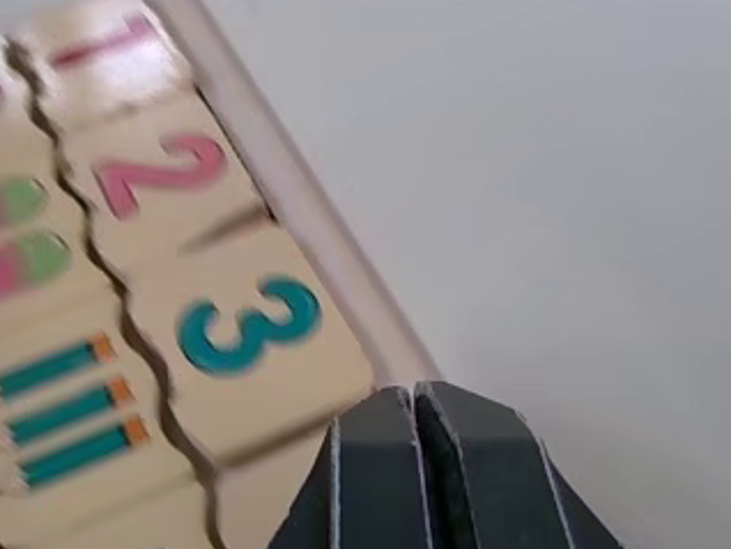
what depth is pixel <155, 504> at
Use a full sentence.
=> Pixel <155, 504> has a depth from the camera of 0.115m.
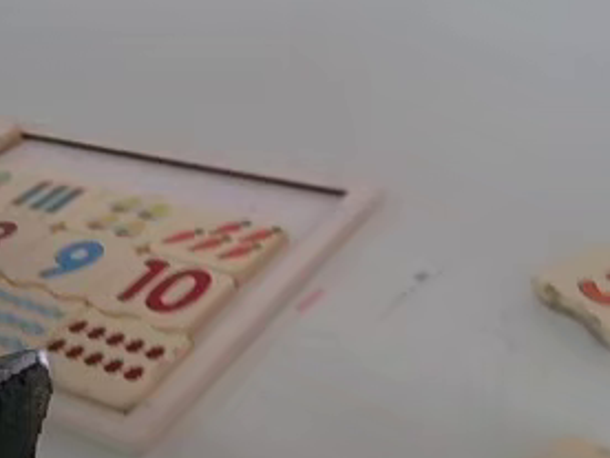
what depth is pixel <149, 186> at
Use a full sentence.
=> Pixel <149, 186> has a depth from the camera of 0.301m.
